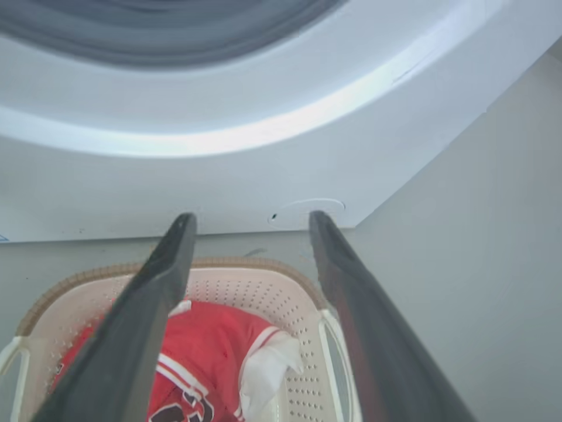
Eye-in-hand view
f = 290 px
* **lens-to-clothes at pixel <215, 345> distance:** 323 mm
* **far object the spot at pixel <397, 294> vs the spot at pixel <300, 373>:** the spot at pixel <397, 294>
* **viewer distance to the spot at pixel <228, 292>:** 344 mm
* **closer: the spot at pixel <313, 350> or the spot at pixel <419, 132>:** the spot at pixel <419, 132>
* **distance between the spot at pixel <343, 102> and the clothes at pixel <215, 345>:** 287 mm
